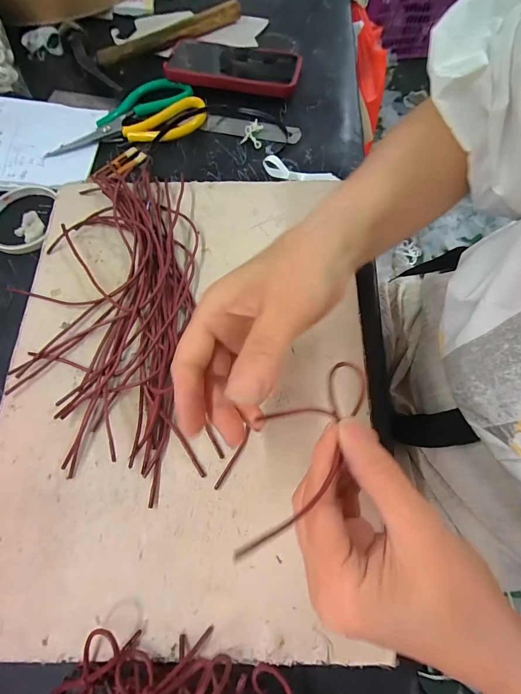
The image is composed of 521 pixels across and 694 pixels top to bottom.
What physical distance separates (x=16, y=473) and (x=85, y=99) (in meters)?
0.46

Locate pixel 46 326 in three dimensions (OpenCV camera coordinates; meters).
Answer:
(-0.187, -0.018, 0.297)

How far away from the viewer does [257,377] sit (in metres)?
0.15

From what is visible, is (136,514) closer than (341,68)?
Yes

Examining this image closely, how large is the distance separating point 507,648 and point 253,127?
48.0 cm

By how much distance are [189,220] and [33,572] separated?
0.30 metres

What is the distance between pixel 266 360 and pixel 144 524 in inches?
6.75

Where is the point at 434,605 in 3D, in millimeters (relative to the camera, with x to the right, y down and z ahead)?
(69, 103, 136)

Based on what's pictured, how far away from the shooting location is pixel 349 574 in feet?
0.46

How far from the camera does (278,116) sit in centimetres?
42.2

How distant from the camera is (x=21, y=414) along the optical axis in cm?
27.3

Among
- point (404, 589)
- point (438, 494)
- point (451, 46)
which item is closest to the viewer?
point (404, 589)

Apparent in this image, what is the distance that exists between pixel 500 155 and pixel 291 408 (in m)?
0.23

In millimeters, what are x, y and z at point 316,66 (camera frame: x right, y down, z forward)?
(74, -372, 452)

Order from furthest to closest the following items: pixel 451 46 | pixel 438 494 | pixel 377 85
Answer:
pixel 377 85
pixel 438 494
pixel 451 46

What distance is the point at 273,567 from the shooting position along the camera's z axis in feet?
0.76

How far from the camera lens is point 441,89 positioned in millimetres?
230

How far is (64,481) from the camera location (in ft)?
0.83

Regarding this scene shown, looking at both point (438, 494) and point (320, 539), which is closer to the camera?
point (320, 539)

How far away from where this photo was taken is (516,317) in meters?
0.21

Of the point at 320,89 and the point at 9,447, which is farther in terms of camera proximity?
the point at 320,89

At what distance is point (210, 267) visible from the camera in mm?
319

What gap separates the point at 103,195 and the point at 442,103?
1.007ft
